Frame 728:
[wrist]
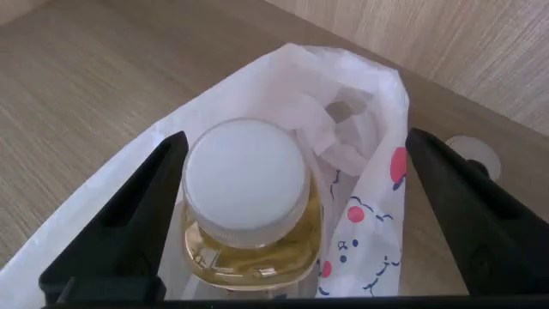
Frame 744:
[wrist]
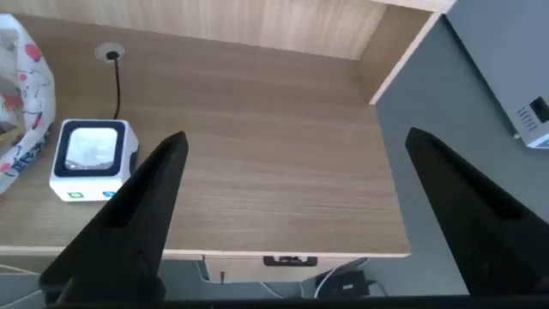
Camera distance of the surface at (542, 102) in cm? 159.8 centimetres
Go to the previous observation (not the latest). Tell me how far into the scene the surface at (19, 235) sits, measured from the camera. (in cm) 25.7 centimetres
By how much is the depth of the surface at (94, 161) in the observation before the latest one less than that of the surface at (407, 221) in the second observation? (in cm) 105.8 centimetres
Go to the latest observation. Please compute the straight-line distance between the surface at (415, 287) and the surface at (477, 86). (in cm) 159.5 centimetres
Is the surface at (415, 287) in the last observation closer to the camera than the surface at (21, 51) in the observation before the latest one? nope
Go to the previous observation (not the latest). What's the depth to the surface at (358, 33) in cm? 35.1 centimetres
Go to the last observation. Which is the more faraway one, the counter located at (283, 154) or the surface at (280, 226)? the counter located at (283, 154)
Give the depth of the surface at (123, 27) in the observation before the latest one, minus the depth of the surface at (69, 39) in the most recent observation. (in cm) -17.5 centimetres
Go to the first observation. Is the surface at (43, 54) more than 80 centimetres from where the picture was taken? nope
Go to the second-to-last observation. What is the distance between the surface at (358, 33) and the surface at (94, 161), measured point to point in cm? 34.5 centimetres
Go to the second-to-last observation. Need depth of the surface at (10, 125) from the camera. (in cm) 32.1 centimetres
